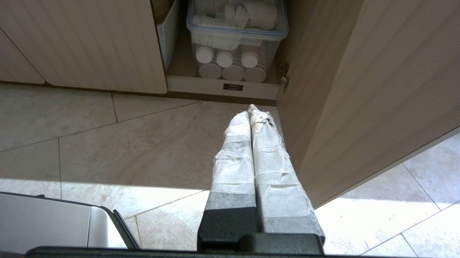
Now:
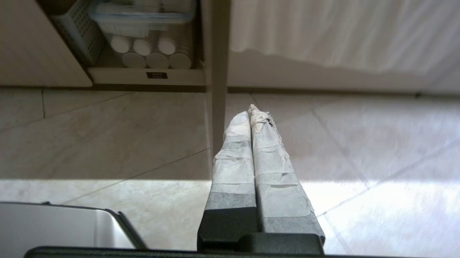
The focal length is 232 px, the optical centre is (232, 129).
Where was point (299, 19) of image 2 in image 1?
hidden
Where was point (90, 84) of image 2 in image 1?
[164, 91]
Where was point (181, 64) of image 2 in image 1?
[255, 78]
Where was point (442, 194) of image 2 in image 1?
out of view
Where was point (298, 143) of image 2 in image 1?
hidden
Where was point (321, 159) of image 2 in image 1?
[390, 179]
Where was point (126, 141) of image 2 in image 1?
[200, 150]
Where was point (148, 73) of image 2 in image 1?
[225, 85]
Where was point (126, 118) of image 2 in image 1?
[197, 127]
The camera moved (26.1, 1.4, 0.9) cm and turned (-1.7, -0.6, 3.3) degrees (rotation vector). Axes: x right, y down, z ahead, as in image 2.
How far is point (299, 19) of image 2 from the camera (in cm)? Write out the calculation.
In image 1: hidden, so can't triangulate
Estimated depth ≈ 62.2 cm
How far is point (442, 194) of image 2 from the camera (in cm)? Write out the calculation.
In image 1: out of view, so can't triangulate
Estimated depth ≈ 74.5 cm
